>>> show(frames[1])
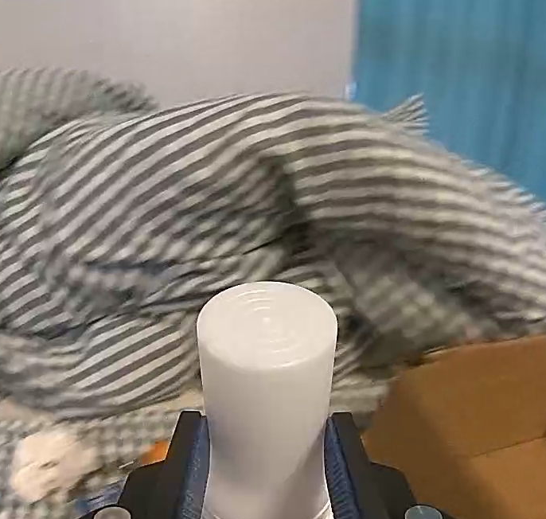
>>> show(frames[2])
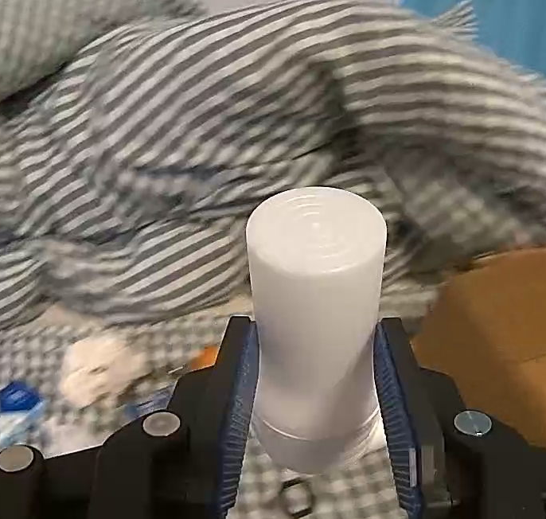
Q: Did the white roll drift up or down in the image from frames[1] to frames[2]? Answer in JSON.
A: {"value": "up"}
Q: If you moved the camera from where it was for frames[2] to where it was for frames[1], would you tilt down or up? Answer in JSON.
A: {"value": "up"}
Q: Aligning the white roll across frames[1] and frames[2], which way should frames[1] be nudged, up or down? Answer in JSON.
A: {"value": "up"}
